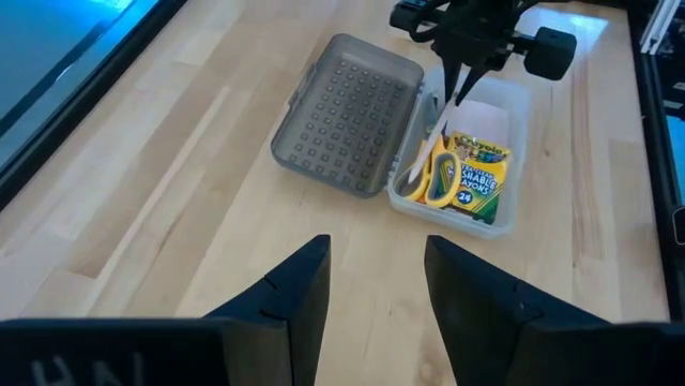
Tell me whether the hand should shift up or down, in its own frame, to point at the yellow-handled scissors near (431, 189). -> down
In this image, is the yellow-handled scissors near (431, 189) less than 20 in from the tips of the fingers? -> yep
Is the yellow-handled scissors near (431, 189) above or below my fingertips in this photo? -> above
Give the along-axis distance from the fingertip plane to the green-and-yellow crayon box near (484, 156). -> 28.4 cm
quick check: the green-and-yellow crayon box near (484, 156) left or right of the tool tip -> right
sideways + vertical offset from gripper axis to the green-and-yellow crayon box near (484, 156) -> right by 14.4 cm, then down by 3.4 cm
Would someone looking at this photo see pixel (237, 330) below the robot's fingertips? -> yep
